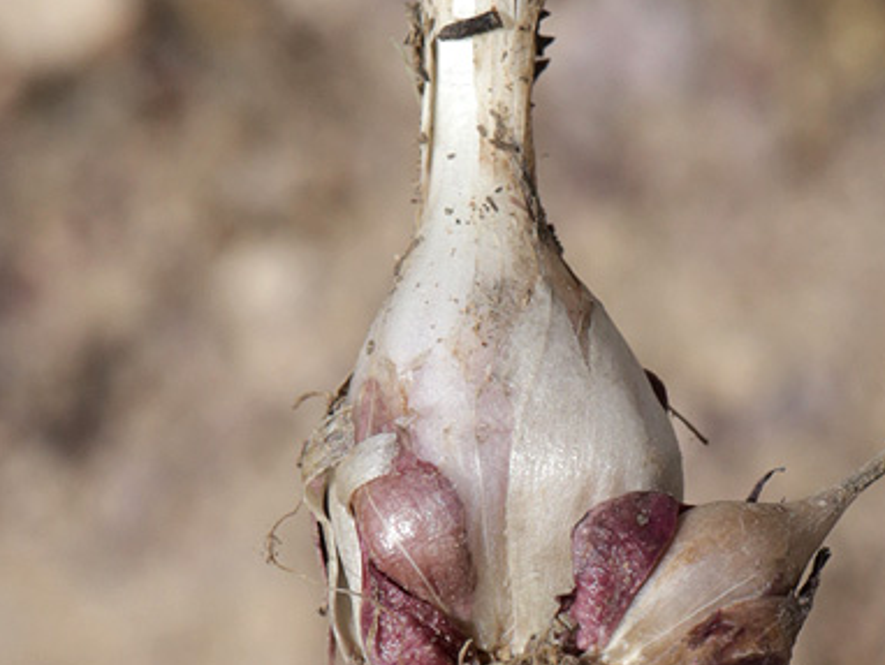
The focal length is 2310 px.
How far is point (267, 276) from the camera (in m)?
0.27
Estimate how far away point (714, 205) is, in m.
0.27
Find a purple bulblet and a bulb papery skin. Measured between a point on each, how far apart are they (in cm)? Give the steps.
Purple bulblet: pixel (418, 538), depth ≈ 13.6 cm
Bulb papery skin: pixel (510, 404), depth ≈ 13.8 cm
Difference across the image ≈ 1.0 cm
Depth difference = 13.8 - 13.6 = 0.2 cm
Straight-line distance = √(difference across the image² + depth difference²) = √(1.0² + 0.2²) = 1.0 cm
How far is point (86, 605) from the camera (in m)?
0.26
